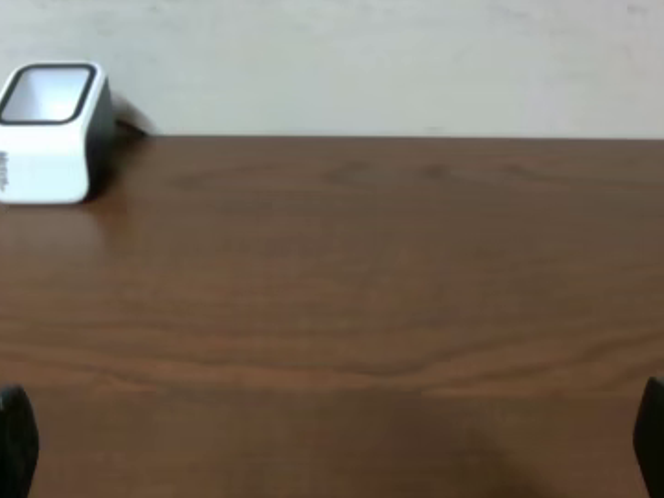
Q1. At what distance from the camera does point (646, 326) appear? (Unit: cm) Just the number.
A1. 36.3

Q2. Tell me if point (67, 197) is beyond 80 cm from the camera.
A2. Nope

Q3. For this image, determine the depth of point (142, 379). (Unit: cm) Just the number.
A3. 32.8

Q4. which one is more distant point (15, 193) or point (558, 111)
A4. point (558, 111)

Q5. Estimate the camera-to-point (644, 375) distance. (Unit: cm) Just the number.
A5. 33.0

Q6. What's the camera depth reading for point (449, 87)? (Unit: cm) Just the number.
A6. 56.9

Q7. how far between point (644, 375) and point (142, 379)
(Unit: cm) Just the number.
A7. 27.5

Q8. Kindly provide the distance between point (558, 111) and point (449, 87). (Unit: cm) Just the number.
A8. 11.1

